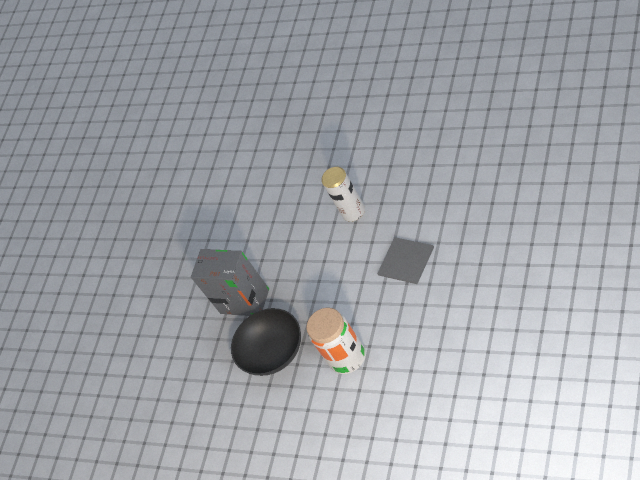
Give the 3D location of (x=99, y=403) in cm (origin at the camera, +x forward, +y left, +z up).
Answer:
(273.4, 46.1, -34.2)

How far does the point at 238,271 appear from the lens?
261.7 cm

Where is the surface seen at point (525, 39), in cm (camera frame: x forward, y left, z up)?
(287.3, -45.1, 44.0)

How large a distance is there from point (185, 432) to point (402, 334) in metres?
0.478

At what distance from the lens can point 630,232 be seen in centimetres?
251.5

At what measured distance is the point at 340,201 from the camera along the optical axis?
106.31 inches

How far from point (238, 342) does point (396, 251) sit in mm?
372

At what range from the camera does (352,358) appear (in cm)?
252.4

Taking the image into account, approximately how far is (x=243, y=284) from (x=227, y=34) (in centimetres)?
83.3

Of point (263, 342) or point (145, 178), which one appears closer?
point (263, 342)

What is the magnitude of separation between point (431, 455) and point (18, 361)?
99.5 cm

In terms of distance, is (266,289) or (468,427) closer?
(468,427)

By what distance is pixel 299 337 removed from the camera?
8.509 ft

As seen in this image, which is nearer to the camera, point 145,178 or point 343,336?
point 343,336

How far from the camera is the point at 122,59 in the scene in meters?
3.300

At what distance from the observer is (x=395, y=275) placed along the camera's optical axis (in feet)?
8.667

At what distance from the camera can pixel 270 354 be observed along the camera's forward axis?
2646mm
